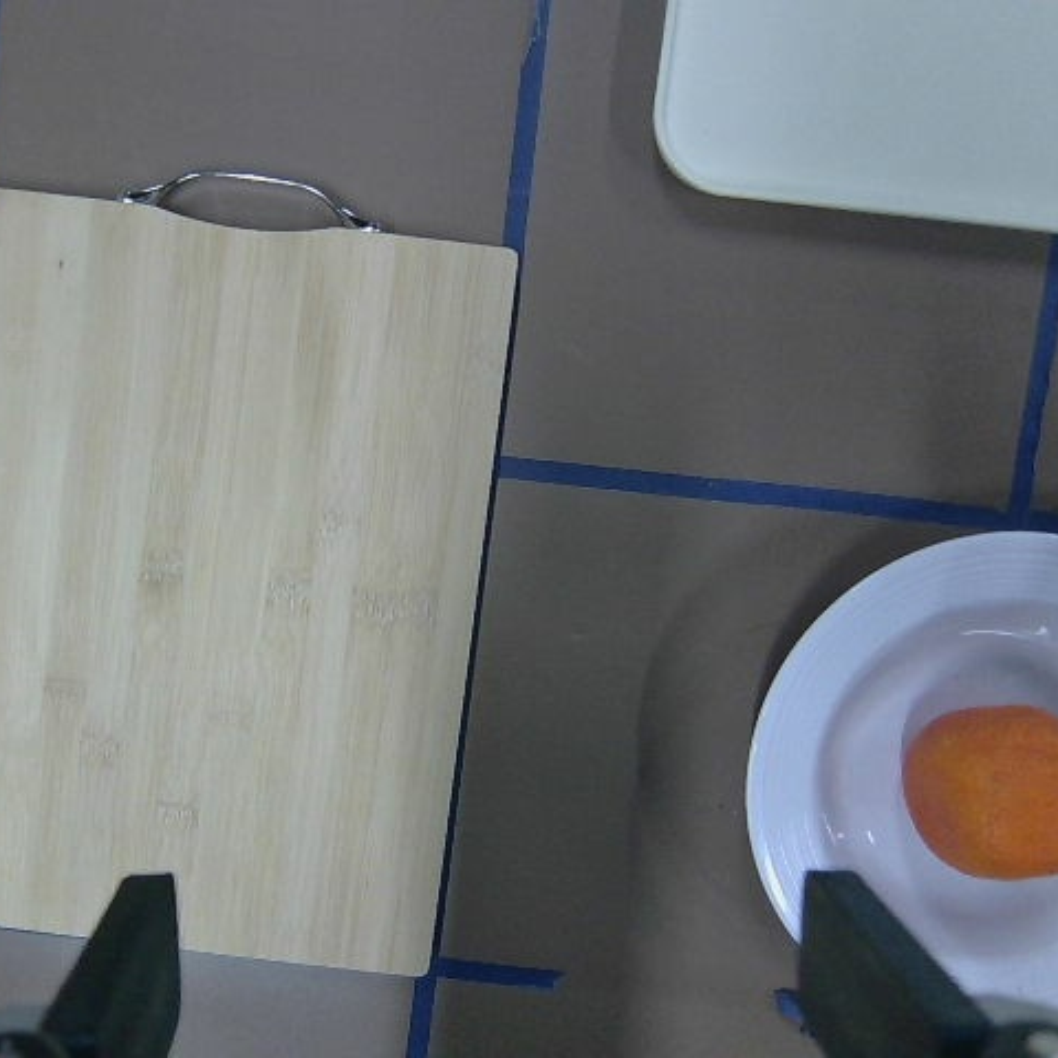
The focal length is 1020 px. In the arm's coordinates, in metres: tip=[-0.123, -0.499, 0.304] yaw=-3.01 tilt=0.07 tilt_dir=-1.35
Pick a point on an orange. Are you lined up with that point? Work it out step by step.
Orange: at (999, 776)
Spot straight below the gripper: (438, 631)
Gap right in the picture ≈ 0.222 m
Gap up in the picture ≈ -0.055 m
Picture right, in the arm's axes = (cos(yaw), sin(yaw)) = (cos(-3.01), sin(-3.01)) = (-0.991, -0.131)
Picture up, in the arm's axes = (-sin(yaw), cos(yaw)) = (0.131, -0.991)
Move = gap right × picture right + gap up × picture up = 0.222 × (-0.991, -0.131) + (-0.055) × (0.131, -0.991) = (-0.227, 0.025) m
New position = tip + move = (-0.123, -0.499) + (-0.227, 0.025) = (-0.350, -0.474) m
Length of the move = √((-0.227)² + 0.025²) = 0.228 m
Lined up (within 0.02 m)? 0.228 ≥ 0.02, so no
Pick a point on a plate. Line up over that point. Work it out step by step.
Plate: at (984, 618)
Spot straight below the gripper: (438, 631)
Gap right in the picture ≈ 0.239 m
Gap up in the picture ≈ 0.004 m
Picture right, in the arm's axes = (cos(yaw), sin(yaw)) = (cos(-3.01), sin(-3.01)) = (-0.991, -0.131)
Picture up, in the arm's axes = (-sin(yaw), cos(yaw)) = (0.131, -0.991)
Move = gap right × picture right + gap up × picture up = 0.239 × (-0.991, -0.131) + 0.004 × (0.131, -0.991) = (-0.236, -0.035) m
New position = tip + move = (-0.123, -0.499) + (-0.236, -0.035) = (-0.359, -0.534) m
Length of the move = √((-0.236)² + (-0.035)²) = 0.239 m
Lined up already (within 0.02 m)? 0.239 ≥ 0.02, so no
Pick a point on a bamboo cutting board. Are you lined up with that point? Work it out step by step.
Bamboo cutting board: at (225, 430)
Spot straight below the gripper: (438, 631)
Gap right in the picture ≈ -0.093 m
Gap up in the picture ≈ 0.092 m
Picture right, in the arm's axes = (cos(yaw), sin(yaw)) = (cos(-3.01), sin(-3.01)) = (-0.991, -0.131)
Picture up, in the arm's axes = (-sin(yaw), cos(yaw)) = (0.131, -0.991)
Move = gap right × picture right + gap up × picture up = -0.093 × (-0.991, -0.131) + 0.092 × (0.131, -0.991) = (0.104, -0.079) m
New position = tip + move = (-0.123, -0.499) + (0.104, -0.079) = (-0.019, -0.578) m
Length of the move = √(0.104² + (-0.079)²) = 0.131 m
Lined up (within 0.02 m)? 0.131 ≥ 0.02, so no
